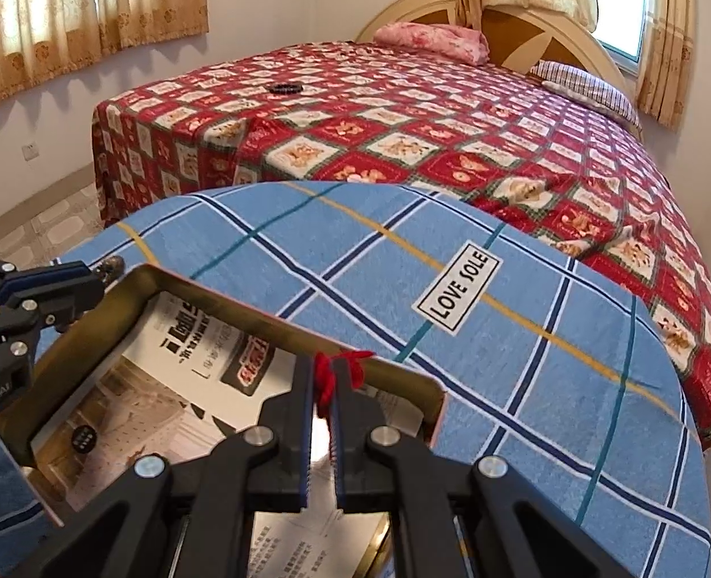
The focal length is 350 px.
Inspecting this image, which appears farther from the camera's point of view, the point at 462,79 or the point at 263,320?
the point at 462,79

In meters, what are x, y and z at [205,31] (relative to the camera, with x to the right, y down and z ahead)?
(-0.836, -1.525, 1.504)

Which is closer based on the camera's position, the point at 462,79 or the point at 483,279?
the point at 483,279

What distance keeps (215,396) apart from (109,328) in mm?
84

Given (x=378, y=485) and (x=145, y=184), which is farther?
(x=145, y=184)

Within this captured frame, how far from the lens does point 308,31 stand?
217.3 cm

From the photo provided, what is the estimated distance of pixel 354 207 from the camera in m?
0.31

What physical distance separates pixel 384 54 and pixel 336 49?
0.728 feet

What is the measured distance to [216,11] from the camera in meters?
1.51

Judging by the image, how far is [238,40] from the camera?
177.3 centimetres

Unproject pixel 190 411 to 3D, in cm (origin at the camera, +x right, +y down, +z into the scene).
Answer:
(-9.2, 7.1, 17.4)

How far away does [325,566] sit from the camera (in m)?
0.12

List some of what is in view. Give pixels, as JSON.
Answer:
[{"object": "red cord", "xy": [325, 376]}]

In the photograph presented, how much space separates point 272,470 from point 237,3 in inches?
97.84

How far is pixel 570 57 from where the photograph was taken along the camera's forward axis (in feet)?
4.49

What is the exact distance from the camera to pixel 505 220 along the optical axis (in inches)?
14.01

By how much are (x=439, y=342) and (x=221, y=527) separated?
0.19m

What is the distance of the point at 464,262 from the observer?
0.28 meters
